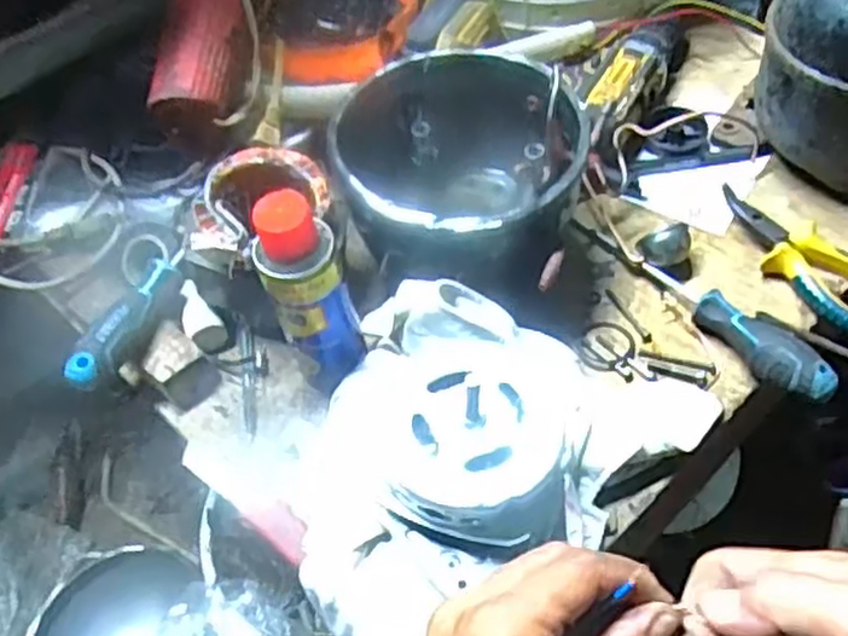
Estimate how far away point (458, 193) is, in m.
0.574
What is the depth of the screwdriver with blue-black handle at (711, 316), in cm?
62.0
